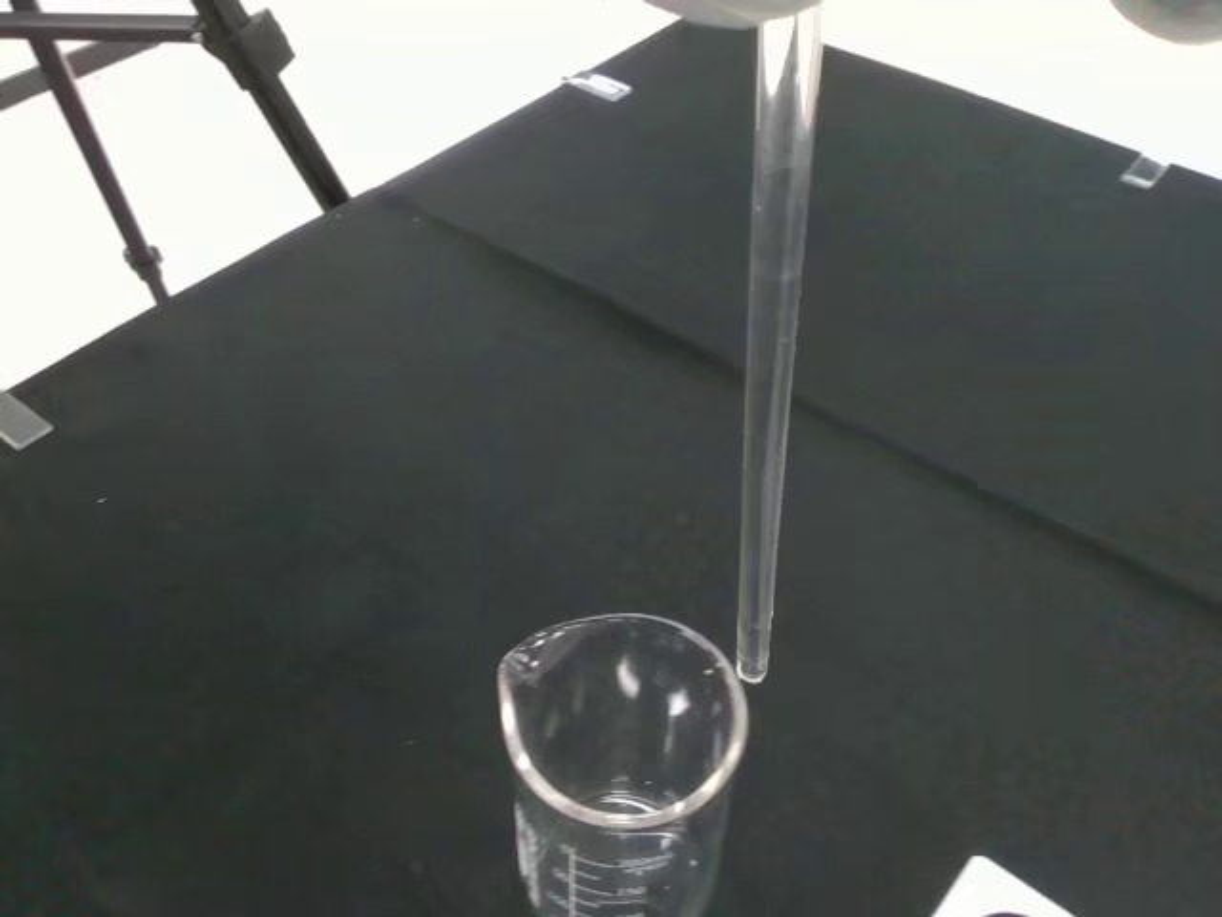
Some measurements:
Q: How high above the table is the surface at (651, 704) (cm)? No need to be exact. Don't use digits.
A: Seven centimetres
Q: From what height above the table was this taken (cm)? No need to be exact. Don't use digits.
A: Thirty-eight centimetres
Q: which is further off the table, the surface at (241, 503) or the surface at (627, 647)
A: The surface at (627, 647)
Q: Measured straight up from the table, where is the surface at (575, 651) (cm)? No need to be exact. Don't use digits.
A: Nine centimetres
